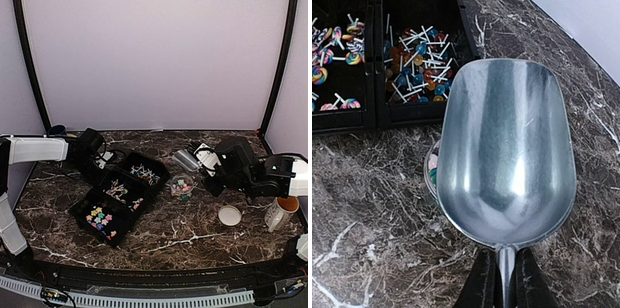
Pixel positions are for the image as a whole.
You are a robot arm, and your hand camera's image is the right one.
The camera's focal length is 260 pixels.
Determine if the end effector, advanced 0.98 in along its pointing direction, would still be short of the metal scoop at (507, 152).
yes
